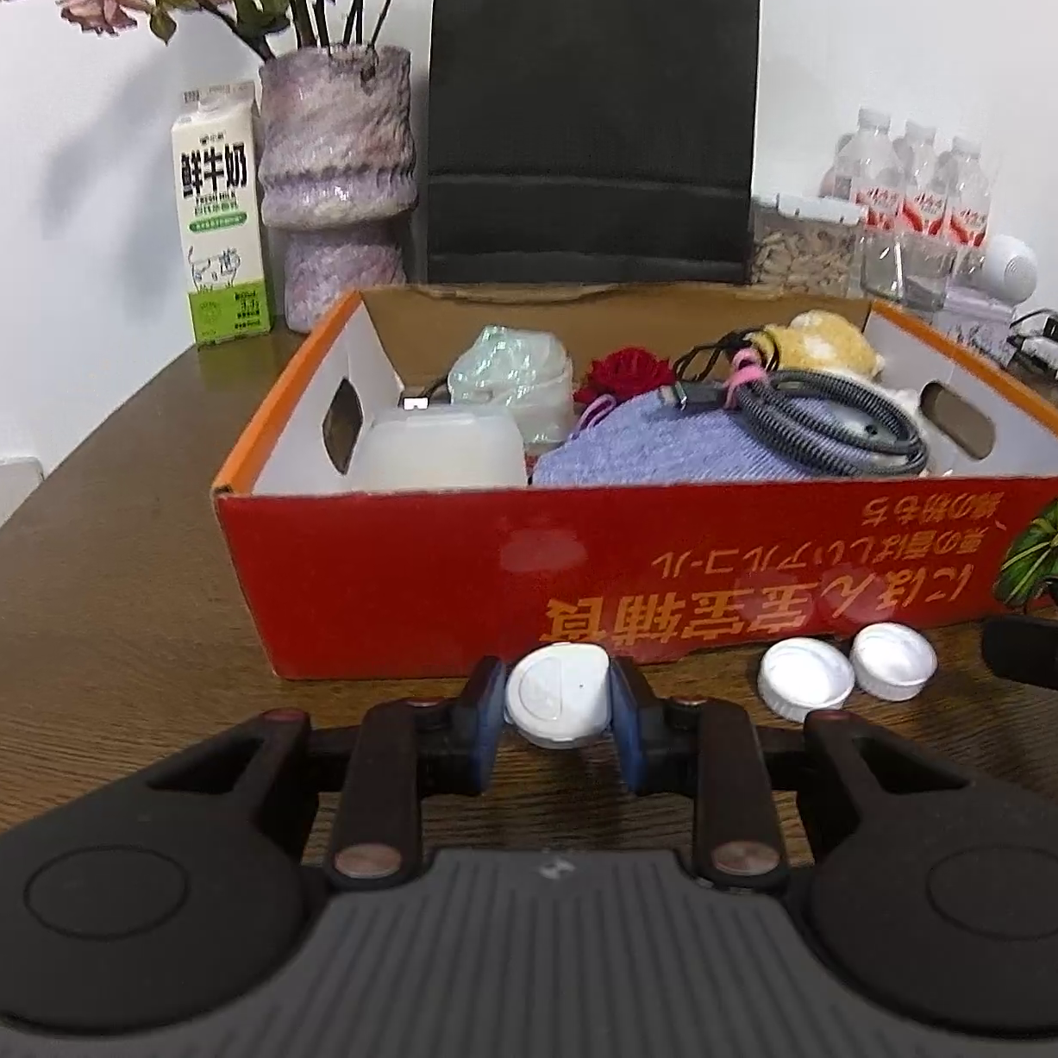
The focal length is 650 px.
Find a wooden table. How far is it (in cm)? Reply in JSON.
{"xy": [90, 593], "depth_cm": 22.1}
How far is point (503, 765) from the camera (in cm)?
17.2
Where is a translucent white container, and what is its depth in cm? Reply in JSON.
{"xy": [440, 449], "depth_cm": 24.2}
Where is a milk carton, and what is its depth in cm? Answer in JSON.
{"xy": [221, 213], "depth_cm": 44.9}
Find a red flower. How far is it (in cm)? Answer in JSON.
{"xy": [626, 372], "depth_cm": 33.7}
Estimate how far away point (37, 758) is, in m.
0.150
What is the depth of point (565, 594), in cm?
17.9
